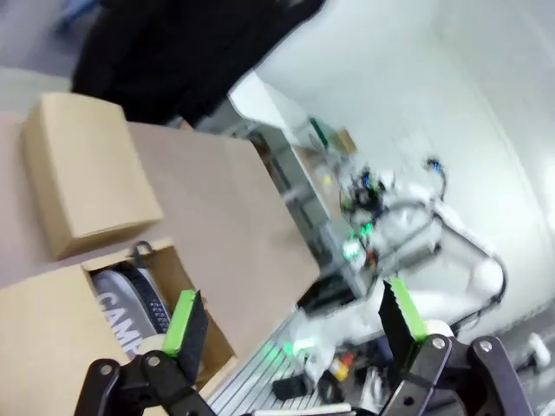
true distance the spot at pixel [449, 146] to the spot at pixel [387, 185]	2.5 meters
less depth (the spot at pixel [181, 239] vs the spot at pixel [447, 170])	the spot at pixel [181, 239]
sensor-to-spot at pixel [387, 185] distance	1.0 meters
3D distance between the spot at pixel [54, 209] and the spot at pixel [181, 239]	0.3 meters
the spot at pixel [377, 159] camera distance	3.2 meters
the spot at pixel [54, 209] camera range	0.4 meters
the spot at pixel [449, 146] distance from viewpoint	2.9 meters
